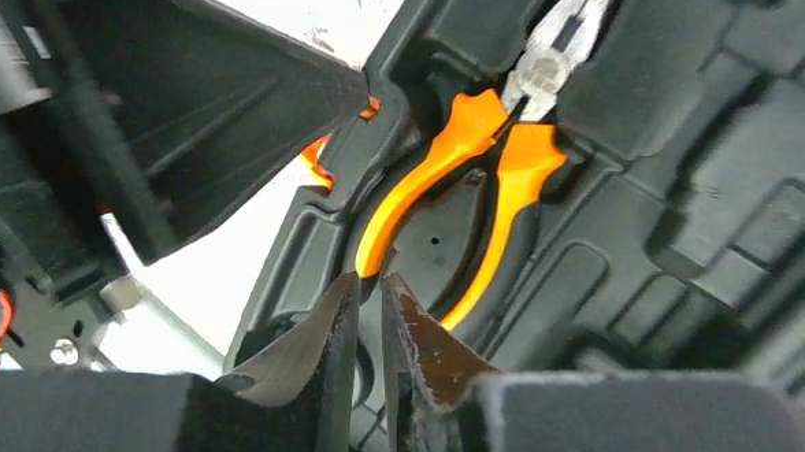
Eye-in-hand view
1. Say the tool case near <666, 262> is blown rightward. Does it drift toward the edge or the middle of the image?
The edge
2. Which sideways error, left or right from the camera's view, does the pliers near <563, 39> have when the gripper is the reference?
Right
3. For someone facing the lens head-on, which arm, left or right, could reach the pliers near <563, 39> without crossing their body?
Left
